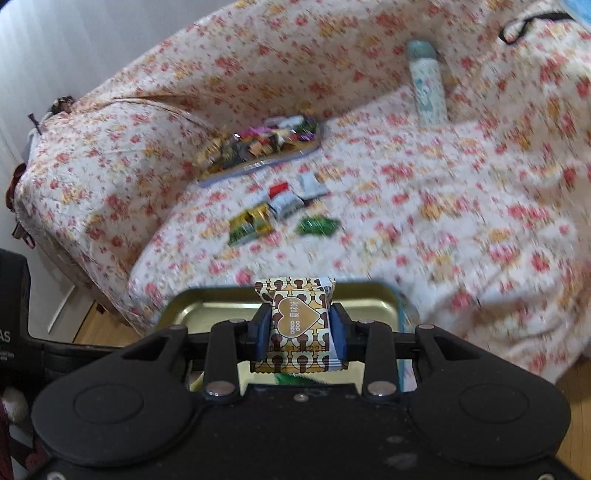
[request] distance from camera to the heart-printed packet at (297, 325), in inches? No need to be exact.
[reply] 5 in
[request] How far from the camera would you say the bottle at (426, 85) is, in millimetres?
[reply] 446 mm
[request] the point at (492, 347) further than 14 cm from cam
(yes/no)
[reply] yes
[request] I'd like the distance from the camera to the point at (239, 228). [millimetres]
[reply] 411 mm
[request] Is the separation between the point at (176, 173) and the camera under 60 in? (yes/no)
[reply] yes
